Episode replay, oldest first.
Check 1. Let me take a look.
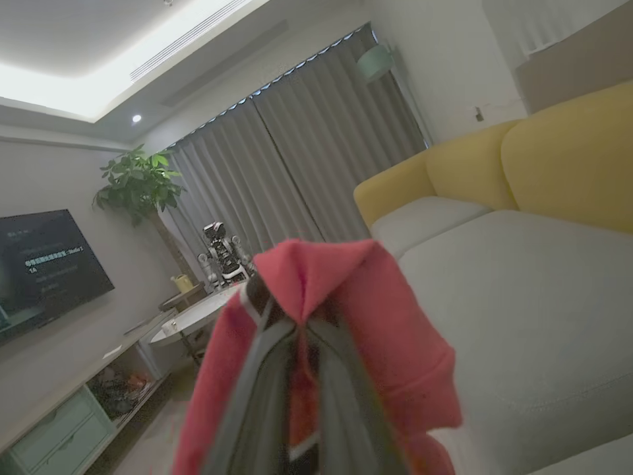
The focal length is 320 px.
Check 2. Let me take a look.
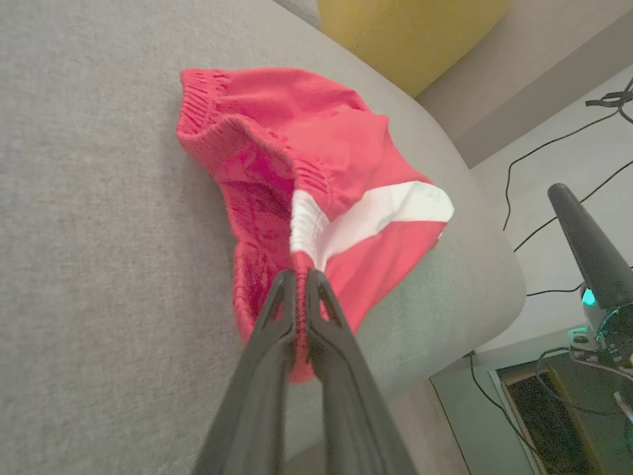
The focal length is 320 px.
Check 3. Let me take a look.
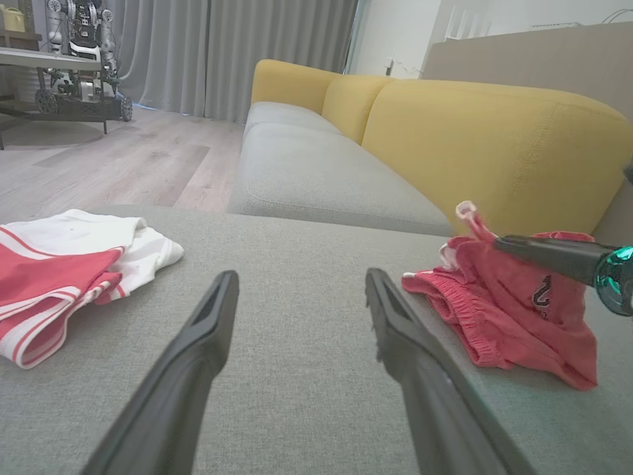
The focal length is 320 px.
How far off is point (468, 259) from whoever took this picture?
33 cm
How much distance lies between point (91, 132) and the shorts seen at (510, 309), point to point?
245 cm
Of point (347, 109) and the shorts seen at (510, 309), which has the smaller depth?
the shorts seen at (510, 309)
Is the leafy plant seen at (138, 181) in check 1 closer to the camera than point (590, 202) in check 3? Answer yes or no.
no
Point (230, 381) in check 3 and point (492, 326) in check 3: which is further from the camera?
point (492, 326) in check 3
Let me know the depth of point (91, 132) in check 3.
196 cm
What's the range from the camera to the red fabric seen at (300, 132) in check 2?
19 cm
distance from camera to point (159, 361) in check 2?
14 cm
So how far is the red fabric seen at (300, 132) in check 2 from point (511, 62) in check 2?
77 cm
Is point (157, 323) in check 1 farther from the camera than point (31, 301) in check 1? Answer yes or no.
yes
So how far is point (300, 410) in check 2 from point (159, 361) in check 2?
9 cm
